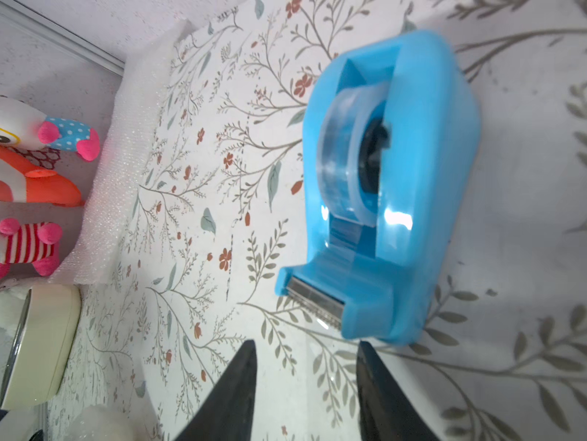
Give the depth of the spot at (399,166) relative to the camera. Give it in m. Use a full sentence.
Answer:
The camera sees the spot at (399,166) at a depth of 0.073 m.
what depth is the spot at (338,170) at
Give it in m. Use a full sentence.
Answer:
The spot at (338,170) has a depth from the camera of 0.075 m.
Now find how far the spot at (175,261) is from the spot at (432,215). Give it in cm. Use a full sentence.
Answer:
The spot at (175,261) lies at a distance from the spot at (432,215) of about 24.9 cm.
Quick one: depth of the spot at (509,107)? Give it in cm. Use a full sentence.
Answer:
The spot at (509,107) sits 8.7 cm from the camera.
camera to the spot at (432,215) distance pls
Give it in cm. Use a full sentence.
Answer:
Along the camera's viewing axis, the spot at (432,215) is 7.4 cm out.
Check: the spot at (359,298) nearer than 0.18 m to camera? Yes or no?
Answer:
yes
